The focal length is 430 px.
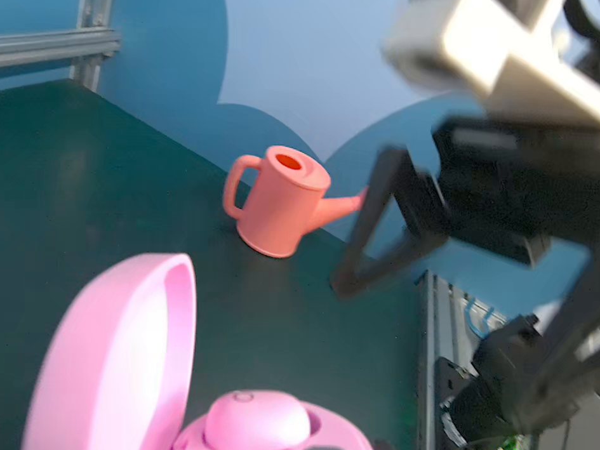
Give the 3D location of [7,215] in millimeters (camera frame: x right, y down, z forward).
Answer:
(-310, -9, 422)

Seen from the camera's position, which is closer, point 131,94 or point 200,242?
point 200,242

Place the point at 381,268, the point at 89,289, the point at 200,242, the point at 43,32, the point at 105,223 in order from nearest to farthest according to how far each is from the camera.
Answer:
the point at 89,289, the point at 381,268, the point at 105,223, the point at 200,242, the point at 43,32

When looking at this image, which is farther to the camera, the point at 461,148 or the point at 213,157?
the point at 213,157

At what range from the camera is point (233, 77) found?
665 mm

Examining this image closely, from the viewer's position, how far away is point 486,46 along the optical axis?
0.442 feet

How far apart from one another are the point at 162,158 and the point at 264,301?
0.916 feet

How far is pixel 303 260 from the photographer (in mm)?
614

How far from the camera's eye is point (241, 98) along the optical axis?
2.221 feet

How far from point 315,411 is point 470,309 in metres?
0.663

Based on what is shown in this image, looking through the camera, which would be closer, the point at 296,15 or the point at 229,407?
the point at 229,407

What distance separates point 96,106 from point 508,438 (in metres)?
0.700

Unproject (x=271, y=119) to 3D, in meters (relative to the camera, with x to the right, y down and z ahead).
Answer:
(-0.050, -0.157, 0.681)

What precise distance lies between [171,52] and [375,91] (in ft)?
1.079

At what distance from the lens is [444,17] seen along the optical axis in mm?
131

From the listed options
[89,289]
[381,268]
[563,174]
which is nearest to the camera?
[89,289]

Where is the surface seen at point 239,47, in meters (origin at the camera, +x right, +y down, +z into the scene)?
(-0.097, -0.255, 0.646)

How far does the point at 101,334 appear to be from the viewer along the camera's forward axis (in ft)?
0.237

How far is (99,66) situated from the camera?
70.2 centimetres

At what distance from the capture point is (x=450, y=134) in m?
0.221

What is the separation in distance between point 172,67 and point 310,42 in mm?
231

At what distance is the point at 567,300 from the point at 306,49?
21.27 inches

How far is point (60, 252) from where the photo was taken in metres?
0.420
